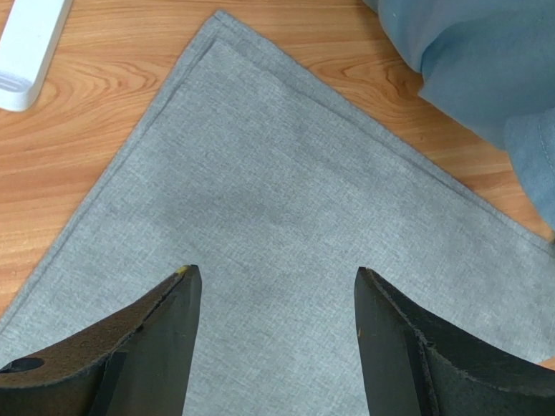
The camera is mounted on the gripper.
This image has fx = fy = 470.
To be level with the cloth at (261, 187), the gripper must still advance 7 inches.
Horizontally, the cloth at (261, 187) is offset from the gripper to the left.
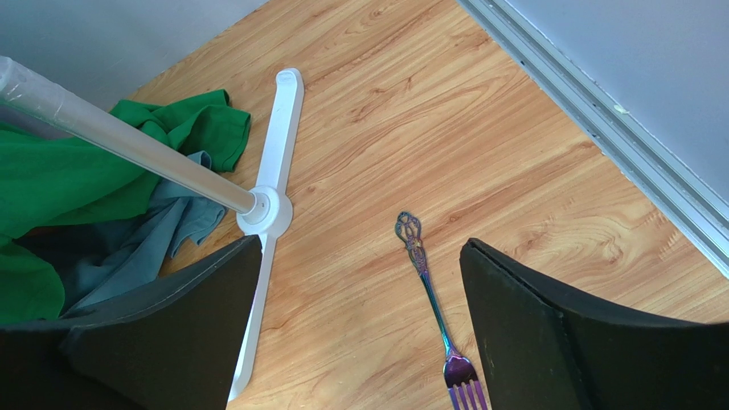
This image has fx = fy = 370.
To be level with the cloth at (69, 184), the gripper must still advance 6 inches.
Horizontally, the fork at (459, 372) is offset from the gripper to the right.
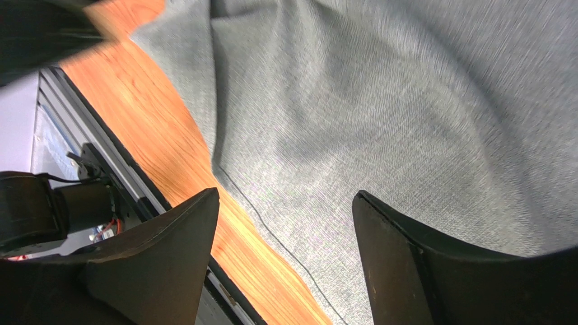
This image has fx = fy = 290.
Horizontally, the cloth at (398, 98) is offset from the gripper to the right.
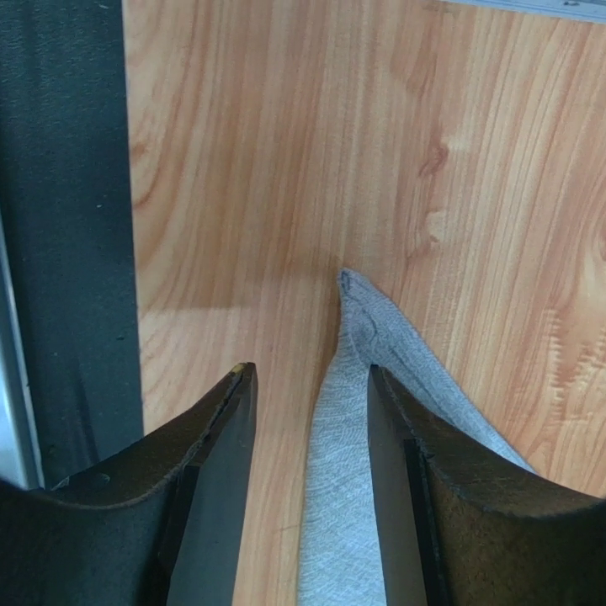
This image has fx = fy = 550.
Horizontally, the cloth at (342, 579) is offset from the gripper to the right.
